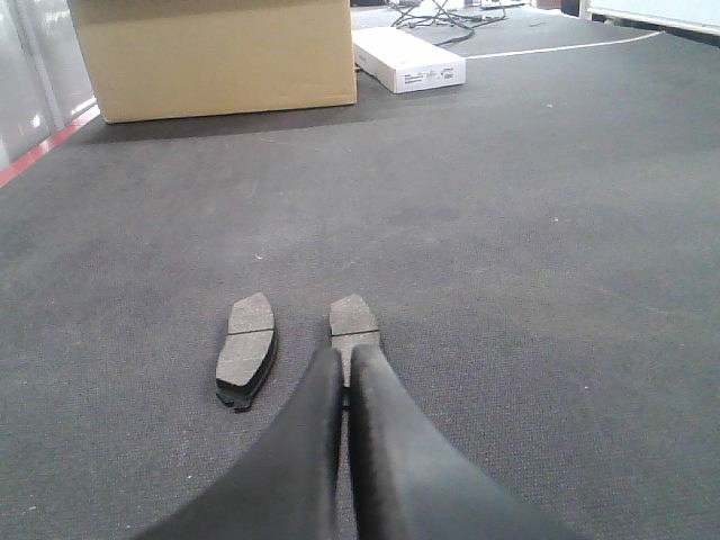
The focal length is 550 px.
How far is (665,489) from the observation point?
271mm

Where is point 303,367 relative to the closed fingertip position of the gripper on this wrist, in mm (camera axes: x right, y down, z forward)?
(-29, 52, 251)

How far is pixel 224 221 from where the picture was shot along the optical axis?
597 millimetres

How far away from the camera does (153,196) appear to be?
678 mm

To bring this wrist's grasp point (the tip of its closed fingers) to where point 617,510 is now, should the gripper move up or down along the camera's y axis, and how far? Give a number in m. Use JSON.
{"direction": "down", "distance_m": 0.095}

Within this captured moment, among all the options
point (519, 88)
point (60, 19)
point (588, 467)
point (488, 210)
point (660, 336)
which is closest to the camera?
point (588, 467)

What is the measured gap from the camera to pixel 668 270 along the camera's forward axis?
435 millimetres

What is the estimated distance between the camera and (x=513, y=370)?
352 millimetres

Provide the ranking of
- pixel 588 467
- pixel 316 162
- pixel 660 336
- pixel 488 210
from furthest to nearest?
pixel 316 162, pixel 488 210, pixel 660 336, pixel 588 467

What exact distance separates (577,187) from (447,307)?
26.6 cm

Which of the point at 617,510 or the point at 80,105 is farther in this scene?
the point at 80,105

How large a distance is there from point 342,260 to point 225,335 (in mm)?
133

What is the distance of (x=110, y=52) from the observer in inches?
36.99

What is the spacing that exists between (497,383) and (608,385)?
0.208 ft

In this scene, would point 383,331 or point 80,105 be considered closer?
point 383,331

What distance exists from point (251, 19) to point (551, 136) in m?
0.52

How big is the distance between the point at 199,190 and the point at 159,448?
413 millimetres

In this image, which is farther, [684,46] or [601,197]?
[684,46]

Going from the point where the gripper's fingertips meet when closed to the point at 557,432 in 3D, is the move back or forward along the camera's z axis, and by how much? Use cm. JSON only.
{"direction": "forward", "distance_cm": 18.7}

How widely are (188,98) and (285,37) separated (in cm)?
20.3

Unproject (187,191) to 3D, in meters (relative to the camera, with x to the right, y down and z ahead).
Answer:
(-0.196, -0.065, 0.685)

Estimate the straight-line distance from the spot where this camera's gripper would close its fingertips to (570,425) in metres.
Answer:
0.24

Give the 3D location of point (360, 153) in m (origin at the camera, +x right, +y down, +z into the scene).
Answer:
(0.019, -0.125, 0.758)

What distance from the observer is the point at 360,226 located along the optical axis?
554mm

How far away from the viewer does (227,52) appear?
94.5cm

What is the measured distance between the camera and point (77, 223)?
62.4cm

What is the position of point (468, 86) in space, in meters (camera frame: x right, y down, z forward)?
(0.229, -0.300, 1.053)
